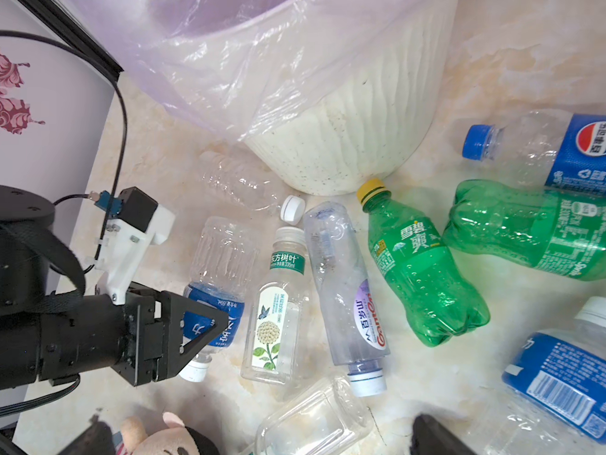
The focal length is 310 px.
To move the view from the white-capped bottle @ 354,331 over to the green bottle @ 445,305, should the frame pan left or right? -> right
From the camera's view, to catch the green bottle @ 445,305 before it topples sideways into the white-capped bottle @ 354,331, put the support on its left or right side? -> left
